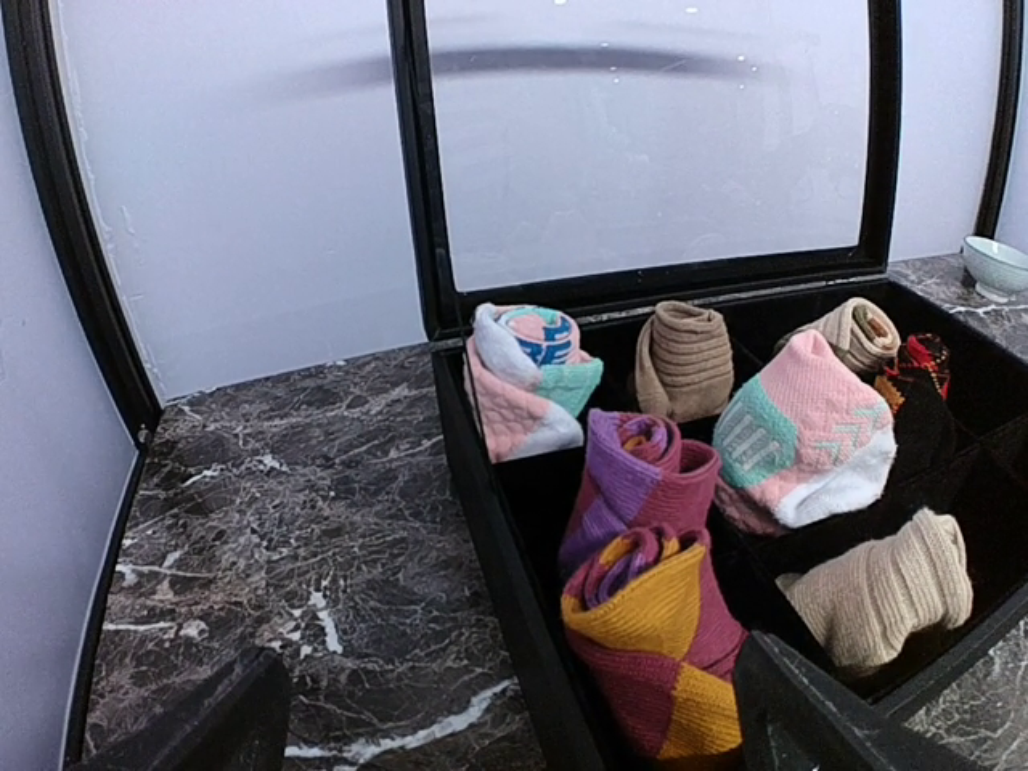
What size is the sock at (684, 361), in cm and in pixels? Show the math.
True size ≈ 6.3 cm
Edge pixels: (684, 304), (684, 421)
Size in pixels = 421 - 304 = 117 px
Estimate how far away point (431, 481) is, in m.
0.31
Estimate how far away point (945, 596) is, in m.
0.13
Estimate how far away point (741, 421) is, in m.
0.21
